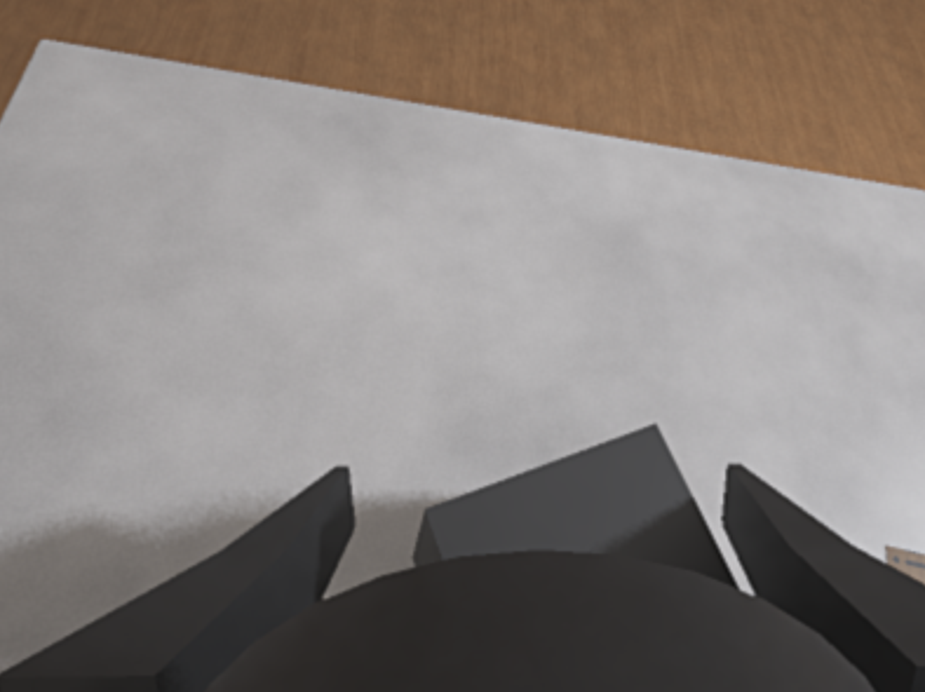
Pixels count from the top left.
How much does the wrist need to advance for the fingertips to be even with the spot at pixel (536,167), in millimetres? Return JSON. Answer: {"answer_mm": 131}
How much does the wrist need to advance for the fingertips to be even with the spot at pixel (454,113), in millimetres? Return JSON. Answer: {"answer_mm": 141}
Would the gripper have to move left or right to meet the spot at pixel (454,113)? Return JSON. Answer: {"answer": "left"}
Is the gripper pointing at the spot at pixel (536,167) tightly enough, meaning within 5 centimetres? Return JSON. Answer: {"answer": false}
